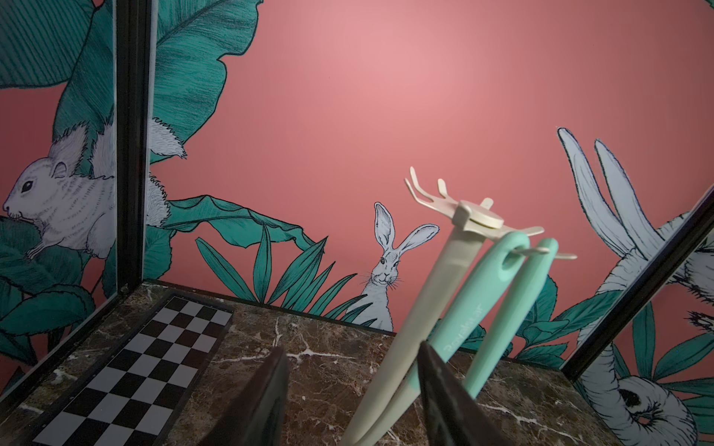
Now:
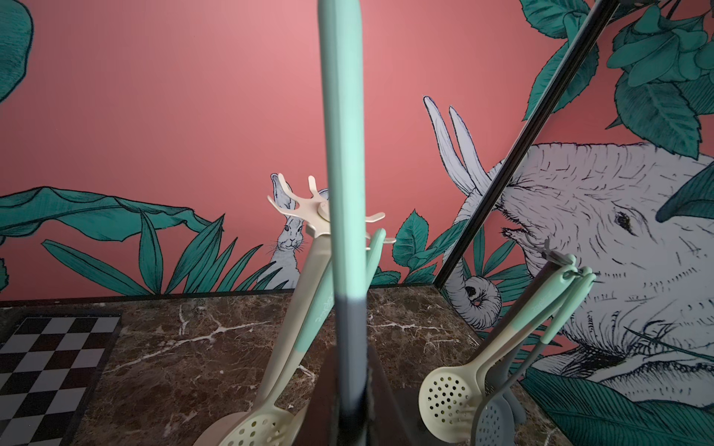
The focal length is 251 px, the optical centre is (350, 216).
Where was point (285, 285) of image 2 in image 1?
[372, 324]
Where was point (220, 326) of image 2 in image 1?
[308, 348]
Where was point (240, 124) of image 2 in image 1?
[355, 152]
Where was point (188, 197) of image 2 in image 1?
[301, 216]
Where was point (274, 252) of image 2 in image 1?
[366, 284]
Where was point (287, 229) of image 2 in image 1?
[383, 261]
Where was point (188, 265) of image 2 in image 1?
[289, 280]
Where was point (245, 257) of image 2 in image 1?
[338, 283]
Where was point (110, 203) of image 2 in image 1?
[244, 214]
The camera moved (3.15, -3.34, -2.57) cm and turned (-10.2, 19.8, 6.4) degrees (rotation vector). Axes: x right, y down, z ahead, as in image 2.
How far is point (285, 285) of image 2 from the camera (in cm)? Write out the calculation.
Same point in image 1: (372, 324)
Lens distortion: small
Without the rotation = (372, 324) rotated by (10.2, -19.8, -6.4) degrees = (294, 278)
Shift in x = 294 - 285 = 9 px, too small to triangulate
Estimated depth ≈ 70.4 cm
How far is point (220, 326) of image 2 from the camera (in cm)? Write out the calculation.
Same point in image 1: (308, 348)
Lens distortion: small, but non-square pixels can throw off triangulation
Estimated depth ≈ 51.9 cm
